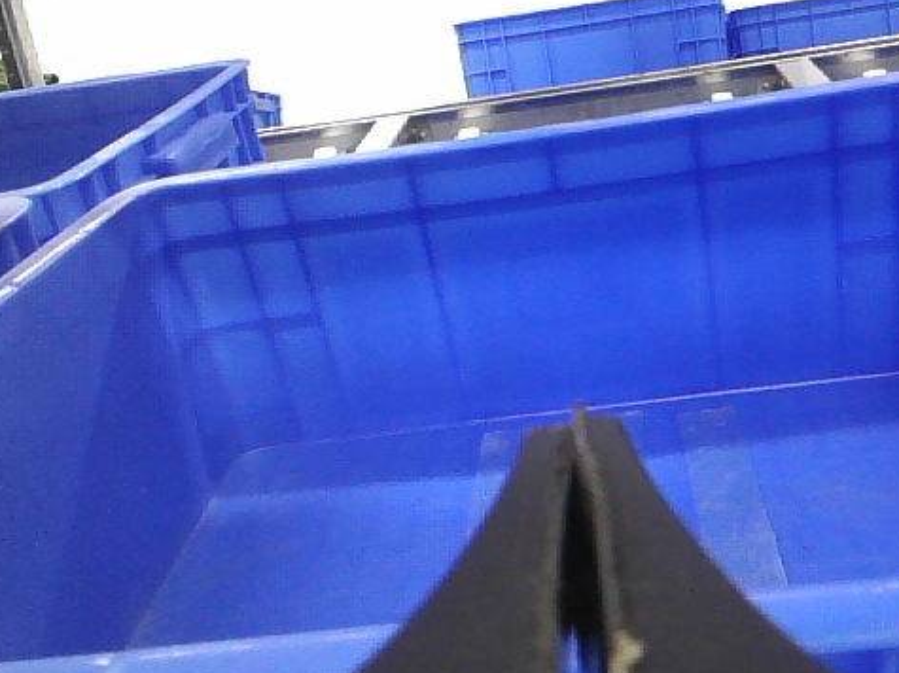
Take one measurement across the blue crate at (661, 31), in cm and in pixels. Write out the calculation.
Actual size ≈ 40.0 cm
Edge pixels: (463, 61), (723, 21)
Apparent size = √((723 - 463)² + (61 - 21)²) = 263 px
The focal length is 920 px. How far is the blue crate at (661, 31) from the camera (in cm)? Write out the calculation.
Depth = focal length × actual size / apparent size = 920 × 40.0 / 263 = 139.9 cm
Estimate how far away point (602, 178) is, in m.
0.445
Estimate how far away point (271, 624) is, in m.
0.393
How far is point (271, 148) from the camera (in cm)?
110.8
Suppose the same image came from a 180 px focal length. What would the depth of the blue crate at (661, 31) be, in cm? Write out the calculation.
Depth = focal length × actual size / apparent size = 180 × 40.0 / 263 = 27.4 cm
